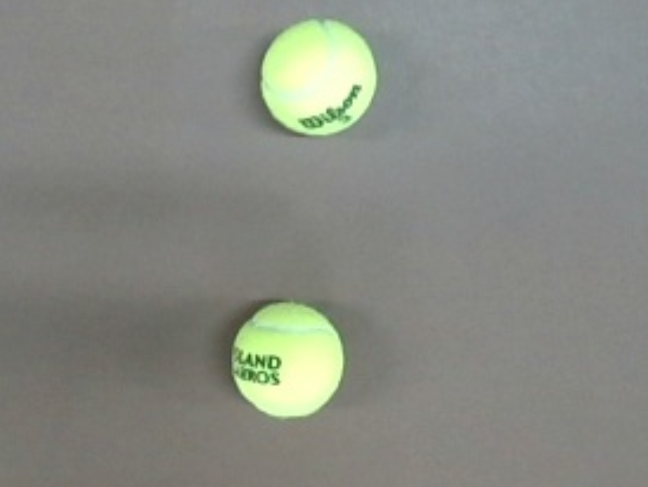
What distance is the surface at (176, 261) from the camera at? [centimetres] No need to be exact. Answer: 59 centimetres.
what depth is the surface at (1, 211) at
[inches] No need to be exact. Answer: 23 inches.
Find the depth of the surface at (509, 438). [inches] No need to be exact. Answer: 24 inches.
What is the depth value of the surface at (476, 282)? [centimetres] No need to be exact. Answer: 59 centimetres.
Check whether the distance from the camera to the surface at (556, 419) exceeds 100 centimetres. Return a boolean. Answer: False
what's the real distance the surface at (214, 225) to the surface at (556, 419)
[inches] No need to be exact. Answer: 10 inches.
